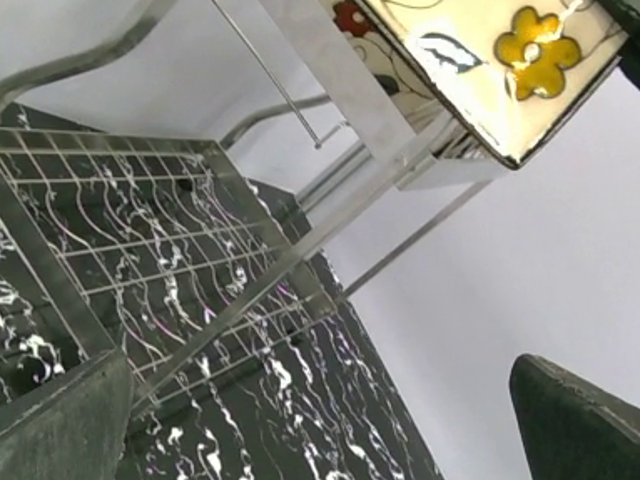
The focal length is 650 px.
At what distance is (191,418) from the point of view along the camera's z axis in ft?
2.08

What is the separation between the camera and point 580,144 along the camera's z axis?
911mm

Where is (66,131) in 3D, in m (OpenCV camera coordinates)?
(-0.299, -0.127, 0.778)

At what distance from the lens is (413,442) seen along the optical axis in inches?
36.52

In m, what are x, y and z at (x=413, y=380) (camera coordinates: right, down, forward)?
(0.146, 0.219, 1.001)

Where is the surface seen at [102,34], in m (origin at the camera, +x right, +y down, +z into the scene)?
(-0.235, -0.222, 0.721)

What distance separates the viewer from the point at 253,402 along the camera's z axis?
72.1cm

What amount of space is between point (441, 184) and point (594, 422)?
0.37m

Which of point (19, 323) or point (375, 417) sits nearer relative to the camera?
point (19, 323)

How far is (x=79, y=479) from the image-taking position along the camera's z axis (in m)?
0.11

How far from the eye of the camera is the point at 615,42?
1.172ft

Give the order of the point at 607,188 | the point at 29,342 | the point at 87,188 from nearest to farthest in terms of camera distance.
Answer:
the point at 29,342 < the point at 87,188 < the point at 607,188

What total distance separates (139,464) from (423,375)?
1.773ft

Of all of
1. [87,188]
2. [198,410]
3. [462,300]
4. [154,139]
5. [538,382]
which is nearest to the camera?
[538,382]

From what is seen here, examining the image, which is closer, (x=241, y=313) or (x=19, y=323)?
(x=241, y=313)

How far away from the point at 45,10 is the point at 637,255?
760mm

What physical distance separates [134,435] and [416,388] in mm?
532

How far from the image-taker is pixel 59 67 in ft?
1.57

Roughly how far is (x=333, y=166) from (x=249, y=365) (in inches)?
18.82

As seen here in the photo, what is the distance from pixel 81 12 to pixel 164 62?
12.5 cm

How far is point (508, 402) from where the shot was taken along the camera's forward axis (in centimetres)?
91.6

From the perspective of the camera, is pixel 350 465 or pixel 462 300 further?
pixel 462 300

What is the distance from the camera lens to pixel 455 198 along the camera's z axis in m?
1.01
